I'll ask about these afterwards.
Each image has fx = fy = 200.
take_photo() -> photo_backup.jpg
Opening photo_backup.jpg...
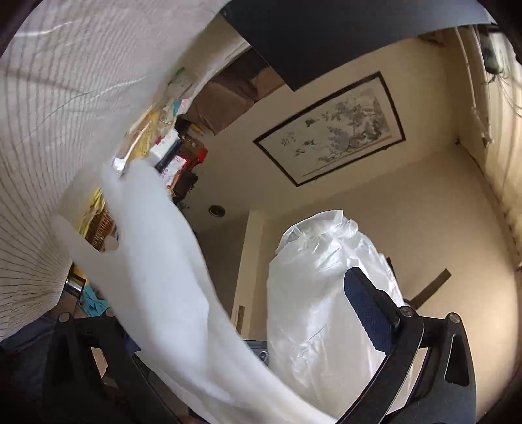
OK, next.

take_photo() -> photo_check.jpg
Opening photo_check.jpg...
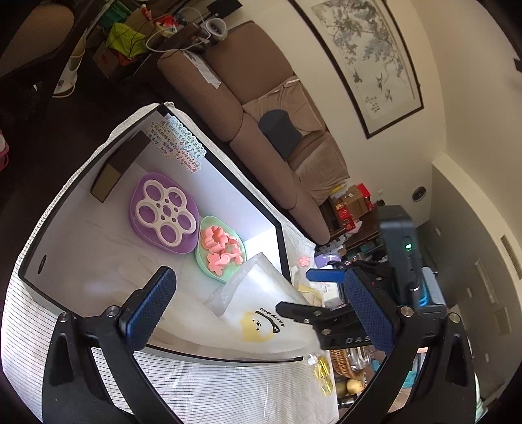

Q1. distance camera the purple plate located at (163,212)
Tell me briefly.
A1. The depth is 0.9 feet.

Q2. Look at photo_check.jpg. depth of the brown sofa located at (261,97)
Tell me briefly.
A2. About 4.3 feet.

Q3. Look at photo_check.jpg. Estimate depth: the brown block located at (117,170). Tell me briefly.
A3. It's about 0.6 feet away.

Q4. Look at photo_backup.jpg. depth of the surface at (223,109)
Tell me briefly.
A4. 5.5 feet from the camera.

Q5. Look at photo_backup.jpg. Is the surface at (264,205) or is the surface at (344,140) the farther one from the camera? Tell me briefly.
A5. That's the surface at (264,205).

